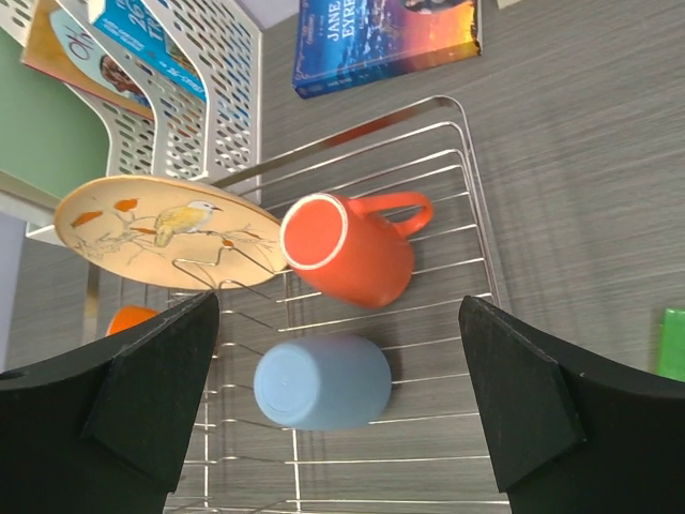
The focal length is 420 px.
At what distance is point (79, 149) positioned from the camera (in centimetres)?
51.5

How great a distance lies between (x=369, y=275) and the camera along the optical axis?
0.305 meters

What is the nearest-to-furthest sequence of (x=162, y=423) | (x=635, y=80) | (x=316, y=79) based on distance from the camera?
(x=162, y=423)
(x=635, y=80)
(x=316, y=79)

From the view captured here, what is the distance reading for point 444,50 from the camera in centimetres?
40.5

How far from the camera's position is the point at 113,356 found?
8.8 centimetres

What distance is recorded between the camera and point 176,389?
11.4cm

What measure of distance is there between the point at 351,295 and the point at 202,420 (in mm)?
263

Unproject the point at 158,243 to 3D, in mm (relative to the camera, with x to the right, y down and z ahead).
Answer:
(-174, -12, 392)

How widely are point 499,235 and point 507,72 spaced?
6.27 inches

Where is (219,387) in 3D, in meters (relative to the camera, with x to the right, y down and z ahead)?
(-0.136, 0.143, 0.459)

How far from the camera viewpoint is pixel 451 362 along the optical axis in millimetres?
356

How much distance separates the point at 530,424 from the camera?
3.67 inches

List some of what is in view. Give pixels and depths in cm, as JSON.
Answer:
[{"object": "grey-blue cup", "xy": [322, 381], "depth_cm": 26.2}, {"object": "mug", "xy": [348, 251], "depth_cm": 28.5}]

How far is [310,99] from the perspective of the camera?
49.6 centimetres

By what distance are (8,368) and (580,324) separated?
79.6 cm

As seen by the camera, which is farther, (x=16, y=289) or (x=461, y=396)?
(x=16, y=289)

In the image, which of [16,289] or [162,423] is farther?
[16,289]

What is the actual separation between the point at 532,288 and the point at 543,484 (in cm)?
27.9
